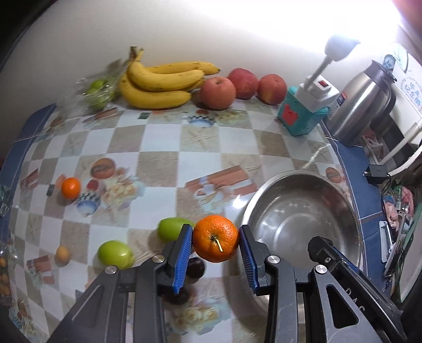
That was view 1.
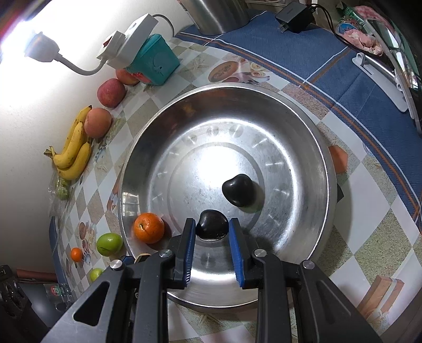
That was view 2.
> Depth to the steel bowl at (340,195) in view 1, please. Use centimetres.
approx. 21.6 cm
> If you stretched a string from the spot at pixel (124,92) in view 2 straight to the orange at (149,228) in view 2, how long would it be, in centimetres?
approx. 33.4 cm
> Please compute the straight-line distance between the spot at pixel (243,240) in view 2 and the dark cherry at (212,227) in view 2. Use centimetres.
approx. 3.4 cm
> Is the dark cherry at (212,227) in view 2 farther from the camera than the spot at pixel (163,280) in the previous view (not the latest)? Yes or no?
yes
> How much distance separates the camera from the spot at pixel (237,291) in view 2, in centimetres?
approx. 11.9 cm
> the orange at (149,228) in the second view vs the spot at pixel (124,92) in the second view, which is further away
the spot at pixel (124,92) in the second view
